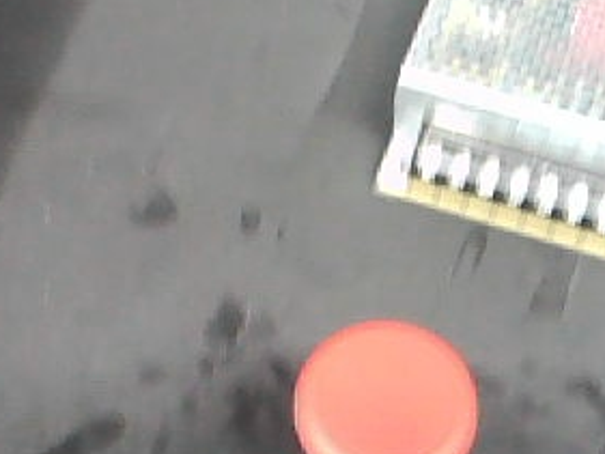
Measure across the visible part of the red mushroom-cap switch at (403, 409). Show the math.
Actual span ~ 3.8 cm
Edge pixels: (296, 409), (476, 409)
Apparent span = 476 - 296 = 180 px
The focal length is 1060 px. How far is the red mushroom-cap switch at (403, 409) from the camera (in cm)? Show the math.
Distance from the camera = focal length * actual span / apparent span = 1060 * 3.8 / 180 = 22.4 cm
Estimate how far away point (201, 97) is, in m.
0.37
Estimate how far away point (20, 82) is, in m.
0.37
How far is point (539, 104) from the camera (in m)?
0.32
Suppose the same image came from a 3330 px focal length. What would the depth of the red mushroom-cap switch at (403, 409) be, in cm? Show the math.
Distance from the camera = focal length * actual span / apparent span = 3330 * 3.8 / 180 = 70.3 cm
